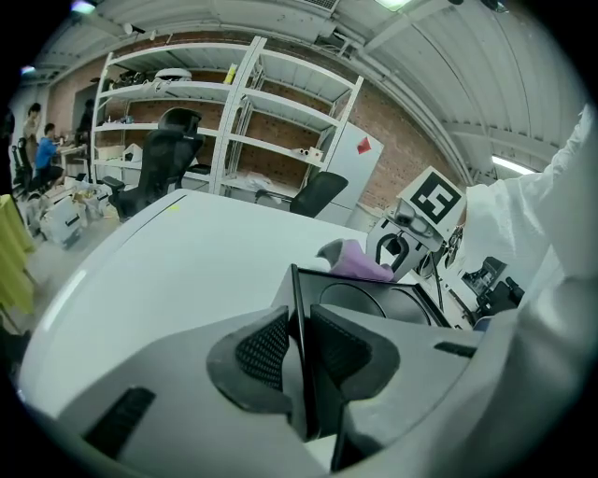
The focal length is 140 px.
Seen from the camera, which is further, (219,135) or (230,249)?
(219,135)

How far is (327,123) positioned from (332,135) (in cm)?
13.8

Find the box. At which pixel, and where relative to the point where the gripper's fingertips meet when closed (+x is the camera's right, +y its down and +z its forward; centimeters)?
(374, 300), offset (7.4, 1.7, 3.1)

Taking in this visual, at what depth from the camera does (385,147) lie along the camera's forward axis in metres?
1.977

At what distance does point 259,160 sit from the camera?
1795 mm

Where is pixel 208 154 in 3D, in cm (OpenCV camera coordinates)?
(-125.4, -113.7, 156.7)

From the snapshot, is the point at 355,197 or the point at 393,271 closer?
the point at 393,271

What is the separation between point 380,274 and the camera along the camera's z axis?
18.4 cm

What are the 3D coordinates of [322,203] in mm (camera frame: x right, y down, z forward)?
(141, -224, 891)

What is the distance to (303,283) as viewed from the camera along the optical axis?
0.133 metres

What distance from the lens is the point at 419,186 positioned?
0.157 metres

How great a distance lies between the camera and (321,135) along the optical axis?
1.645 metres

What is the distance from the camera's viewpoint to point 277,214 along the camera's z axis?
0.470 m

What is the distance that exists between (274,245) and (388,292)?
0.794ft

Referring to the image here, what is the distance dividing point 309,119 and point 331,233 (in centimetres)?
147.7

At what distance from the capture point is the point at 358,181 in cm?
155.5

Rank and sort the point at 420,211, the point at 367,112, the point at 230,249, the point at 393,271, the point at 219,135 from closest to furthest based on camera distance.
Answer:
the point at 420,211
the point at 393,271
the point at 230,249
the point at 219,135
the point at 367,112

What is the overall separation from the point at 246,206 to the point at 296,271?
37.2 centimetres
